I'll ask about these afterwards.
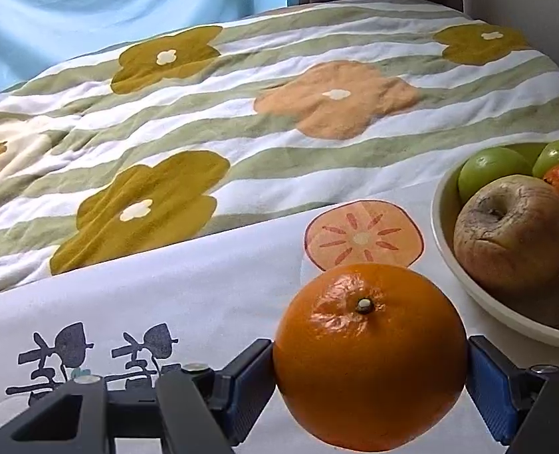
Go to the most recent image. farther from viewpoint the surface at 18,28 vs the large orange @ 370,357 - The surface at 18,28
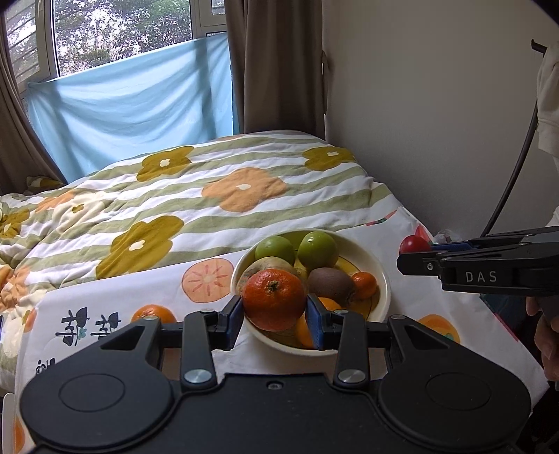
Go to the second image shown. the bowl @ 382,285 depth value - 31.1 centimeters
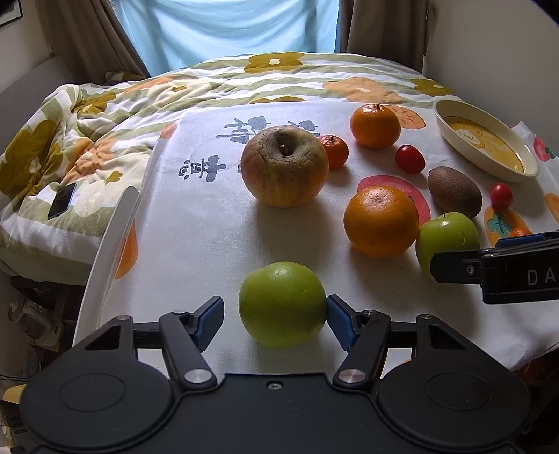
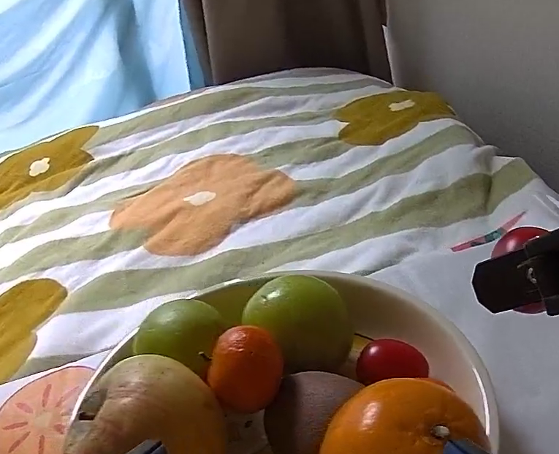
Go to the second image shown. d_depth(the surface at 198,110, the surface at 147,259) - 73.7 centimeters
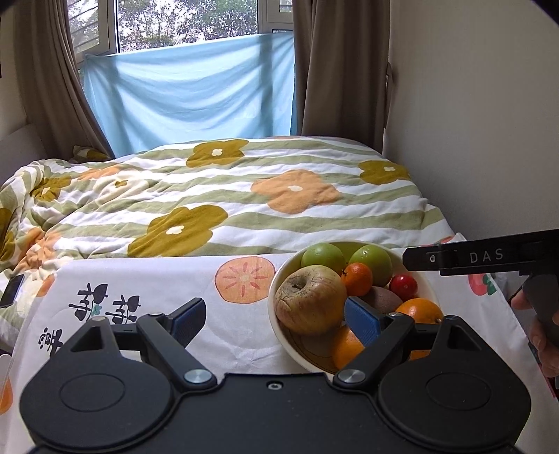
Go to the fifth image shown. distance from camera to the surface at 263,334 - 27.6 centimeters
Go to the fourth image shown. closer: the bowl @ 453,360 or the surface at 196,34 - The bowl @ 453,360
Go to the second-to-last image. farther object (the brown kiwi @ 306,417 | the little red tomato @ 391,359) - The little red tomato
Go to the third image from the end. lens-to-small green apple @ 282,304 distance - 12.6 centimeters
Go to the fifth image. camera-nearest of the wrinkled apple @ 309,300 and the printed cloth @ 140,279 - The wrinkled apple
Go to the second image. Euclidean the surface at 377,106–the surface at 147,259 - 106.7 centimeters
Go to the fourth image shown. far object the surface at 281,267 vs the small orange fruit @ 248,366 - The surface at 281,267
